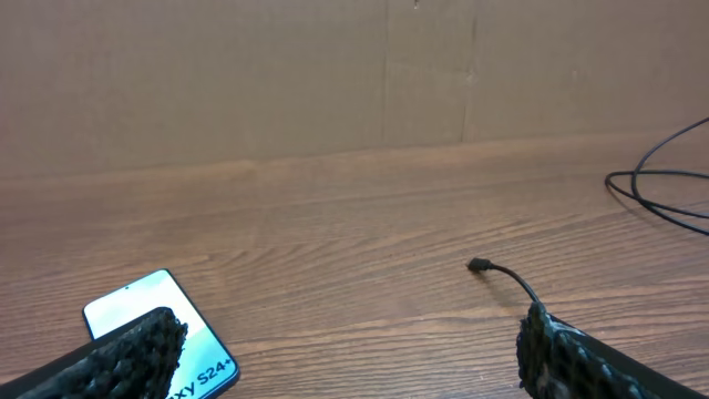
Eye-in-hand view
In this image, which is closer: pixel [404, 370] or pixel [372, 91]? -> pixel [404, 370]
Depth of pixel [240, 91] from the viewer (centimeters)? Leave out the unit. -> 55.8
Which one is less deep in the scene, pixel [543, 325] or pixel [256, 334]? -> pixel [543, 325]
